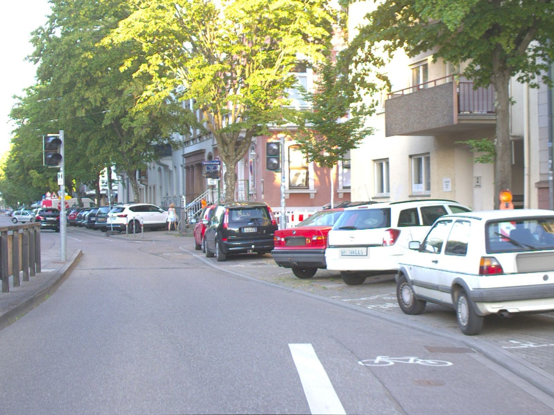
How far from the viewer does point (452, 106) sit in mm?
30116

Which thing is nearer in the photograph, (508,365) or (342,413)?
(342,413)

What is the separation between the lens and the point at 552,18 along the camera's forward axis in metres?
19.0

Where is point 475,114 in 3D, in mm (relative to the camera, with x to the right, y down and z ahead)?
(5400, -2503, 32298)

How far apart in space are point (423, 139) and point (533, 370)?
25.6 meters

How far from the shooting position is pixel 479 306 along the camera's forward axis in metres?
13.6

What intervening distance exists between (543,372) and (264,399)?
290 cm

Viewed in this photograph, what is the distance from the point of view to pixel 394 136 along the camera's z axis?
39201 millimetres

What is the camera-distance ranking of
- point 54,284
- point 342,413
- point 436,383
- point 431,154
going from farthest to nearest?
1. point 431,154
2. point 54,284
3. point 436,383
4. point 342,413

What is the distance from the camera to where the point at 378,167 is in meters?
40.7

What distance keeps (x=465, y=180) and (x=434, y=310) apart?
1703 centimetres

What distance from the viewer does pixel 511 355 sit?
12.3 m

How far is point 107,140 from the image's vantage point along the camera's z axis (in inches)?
2624

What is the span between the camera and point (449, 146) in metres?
34.3

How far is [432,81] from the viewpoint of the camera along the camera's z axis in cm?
3593

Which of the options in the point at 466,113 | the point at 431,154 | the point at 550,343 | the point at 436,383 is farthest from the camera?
the point at 431,154

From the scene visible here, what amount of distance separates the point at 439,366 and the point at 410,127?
22.0 metres

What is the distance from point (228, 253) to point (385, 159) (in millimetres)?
9759

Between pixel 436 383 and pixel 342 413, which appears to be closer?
pixel 342 413

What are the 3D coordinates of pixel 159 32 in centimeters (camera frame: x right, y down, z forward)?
(-382, -566, 3846)

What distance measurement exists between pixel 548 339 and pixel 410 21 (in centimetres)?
1135

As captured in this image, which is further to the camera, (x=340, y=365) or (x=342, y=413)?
(x=340, y=365)

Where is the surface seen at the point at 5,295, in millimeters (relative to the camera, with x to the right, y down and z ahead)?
(-4057, 1304, 17643)
